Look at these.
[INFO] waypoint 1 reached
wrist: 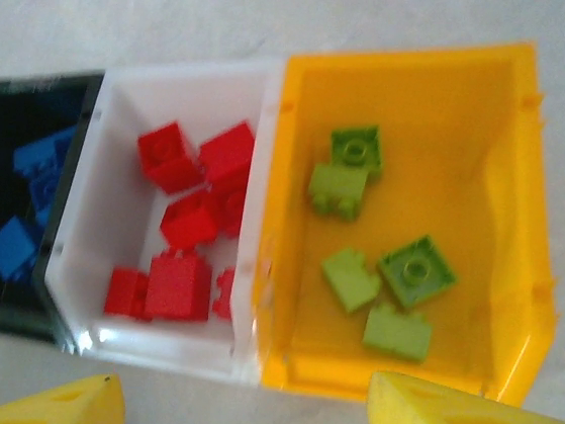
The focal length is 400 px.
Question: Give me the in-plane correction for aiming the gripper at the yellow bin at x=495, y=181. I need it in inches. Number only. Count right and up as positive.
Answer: 5.1, 0.5

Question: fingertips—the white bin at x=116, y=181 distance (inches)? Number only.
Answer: 8.0

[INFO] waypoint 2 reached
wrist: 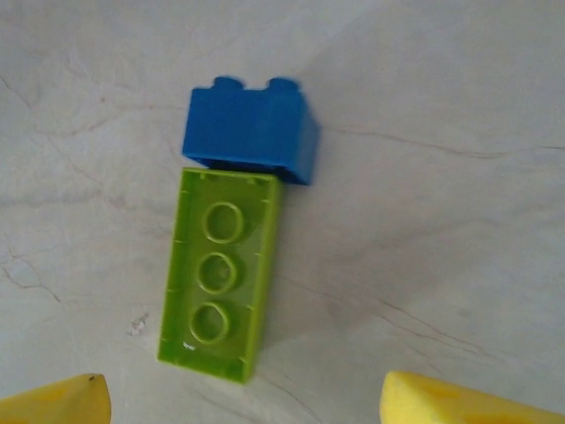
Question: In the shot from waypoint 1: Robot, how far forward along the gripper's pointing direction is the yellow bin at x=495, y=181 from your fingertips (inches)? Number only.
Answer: 5.0

